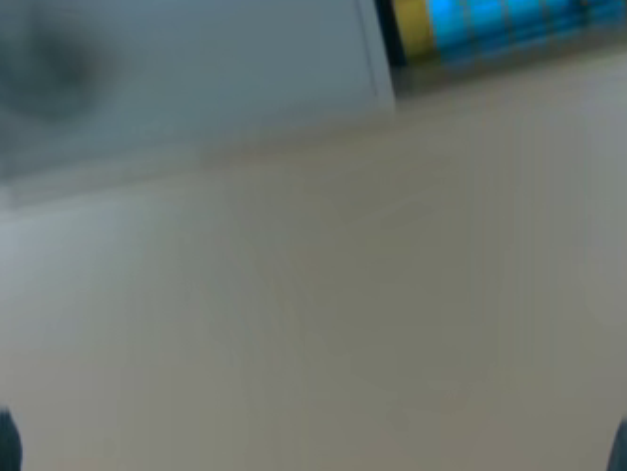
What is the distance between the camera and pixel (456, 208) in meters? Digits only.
0.643
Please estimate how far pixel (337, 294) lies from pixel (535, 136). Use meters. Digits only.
0.266
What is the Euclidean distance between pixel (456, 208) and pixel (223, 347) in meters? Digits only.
0.303
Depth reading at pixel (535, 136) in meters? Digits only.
0.626
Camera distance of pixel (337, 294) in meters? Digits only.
0.670
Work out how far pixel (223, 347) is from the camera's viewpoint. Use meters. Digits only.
0.699
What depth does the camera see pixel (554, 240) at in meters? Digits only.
0.614
